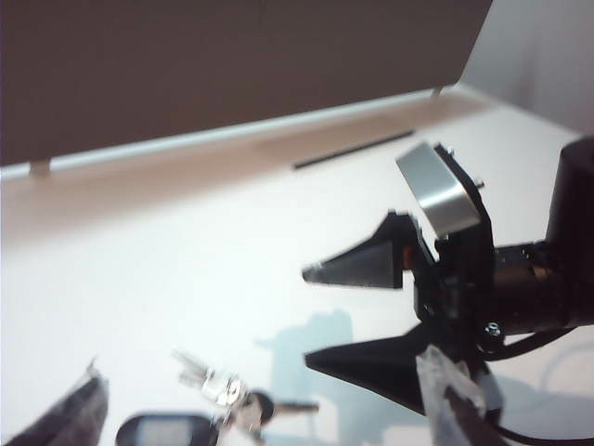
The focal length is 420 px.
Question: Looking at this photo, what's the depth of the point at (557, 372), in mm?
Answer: 438mm or so.

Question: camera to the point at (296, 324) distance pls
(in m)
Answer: About 0.419m.

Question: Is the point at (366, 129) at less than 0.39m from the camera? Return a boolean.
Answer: false

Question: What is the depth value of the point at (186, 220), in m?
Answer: It's about 0.512m away.

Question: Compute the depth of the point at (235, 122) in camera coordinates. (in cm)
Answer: I'd estimate 69.0cm.

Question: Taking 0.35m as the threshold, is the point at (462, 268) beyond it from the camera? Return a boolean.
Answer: false

